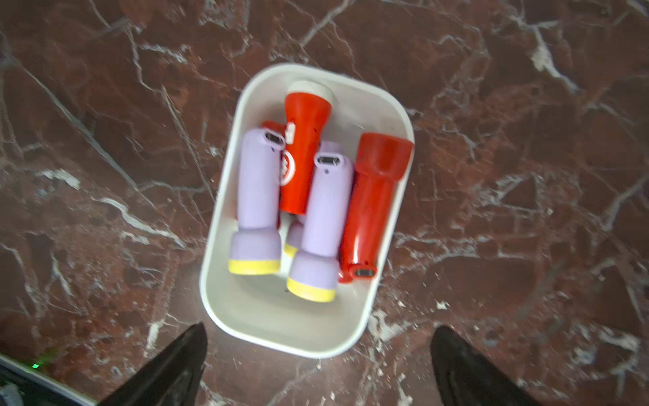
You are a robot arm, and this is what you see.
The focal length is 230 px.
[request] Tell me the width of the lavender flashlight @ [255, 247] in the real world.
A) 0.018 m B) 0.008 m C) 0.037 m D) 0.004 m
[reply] C)
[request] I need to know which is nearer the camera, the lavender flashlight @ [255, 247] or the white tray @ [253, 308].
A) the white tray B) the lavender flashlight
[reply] B)
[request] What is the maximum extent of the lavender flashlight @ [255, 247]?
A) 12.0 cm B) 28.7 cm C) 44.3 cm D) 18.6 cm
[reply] A)
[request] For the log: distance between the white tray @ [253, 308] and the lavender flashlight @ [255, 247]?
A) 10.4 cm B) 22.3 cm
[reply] A)
